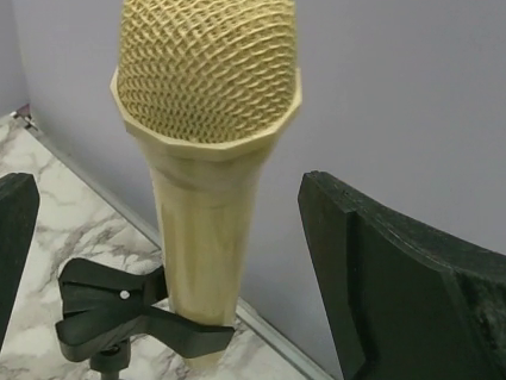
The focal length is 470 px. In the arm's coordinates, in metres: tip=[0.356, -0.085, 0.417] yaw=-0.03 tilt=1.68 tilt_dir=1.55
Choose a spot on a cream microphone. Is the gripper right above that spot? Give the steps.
Cream microphone: pixel (205, 81)
Going straight down, the gripper lands at: (167, 184)
Offset right in the picture ≈ 0.005 m
Offset up in the picture ≈ -0.014 m, ignoring height (the point only appears above the landing spot because of the viewpoint)
Picture right, in the arm's axes = (cos(yaw), sin(yaw)) = (cos(-0.03), sin(-0.03)) = (1.000, -0.030)
Picture up, in the arm's axes = (-sin(yaw), cos(yaw)) = (0.030, 1.000)
Move = offset right × picture right + offset up × picture up = 0.005 × (1.000, -0.030) + (-0.014) × (0.030, 1.000) = (0.005, -0.014) m
Target = tip + move = (0.356, -0.085) + (0.005, -0.014) = (0.361, -0.099) m
Distance to move = √(0.005² + (-0.014)²) = 0.015 m
Lined up (within 0.02 m)? 0.015 < 0.02, so yes
